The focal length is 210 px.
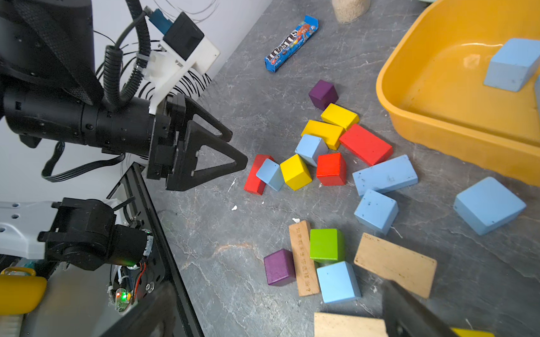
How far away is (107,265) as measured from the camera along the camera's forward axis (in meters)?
0.48

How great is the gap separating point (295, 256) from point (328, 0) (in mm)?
501

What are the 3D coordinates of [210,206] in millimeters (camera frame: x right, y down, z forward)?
(-106, 63, 388)

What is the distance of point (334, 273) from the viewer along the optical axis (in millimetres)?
203

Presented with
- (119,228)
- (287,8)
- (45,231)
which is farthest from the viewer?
(287,8)

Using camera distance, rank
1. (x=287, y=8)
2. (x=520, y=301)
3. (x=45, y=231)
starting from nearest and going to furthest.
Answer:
(x=520, y=301) → (x=45, y=231) → (x=287, y=8)

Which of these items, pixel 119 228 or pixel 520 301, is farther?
pixel 119 228

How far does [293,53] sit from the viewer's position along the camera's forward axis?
0.45 meters

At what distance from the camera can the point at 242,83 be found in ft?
1.68

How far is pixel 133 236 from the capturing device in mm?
393

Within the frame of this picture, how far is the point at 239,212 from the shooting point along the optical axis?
0.34 meters

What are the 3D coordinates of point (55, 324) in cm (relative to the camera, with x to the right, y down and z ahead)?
(-47.8, 32.5, 49.2)

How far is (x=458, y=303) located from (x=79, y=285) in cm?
69.7

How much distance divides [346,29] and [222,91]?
1.009 ft

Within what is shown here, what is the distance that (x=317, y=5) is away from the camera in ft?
1.58

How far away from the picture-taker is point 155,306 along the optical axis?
82 millimetres

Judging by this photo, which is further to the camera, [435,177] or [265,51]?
[265,51]

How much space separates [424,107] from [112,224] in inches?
19.43

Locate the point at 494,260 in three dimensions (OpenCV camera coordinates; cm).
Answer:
(18.6, 7.1, 16.9)

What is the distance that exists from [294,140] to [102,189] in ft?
2.00

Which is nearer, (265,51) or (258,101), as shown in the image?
(258,101)

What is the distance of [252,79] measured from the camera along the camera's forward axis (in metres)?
0.49

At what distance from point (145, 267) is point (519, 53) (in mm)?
568
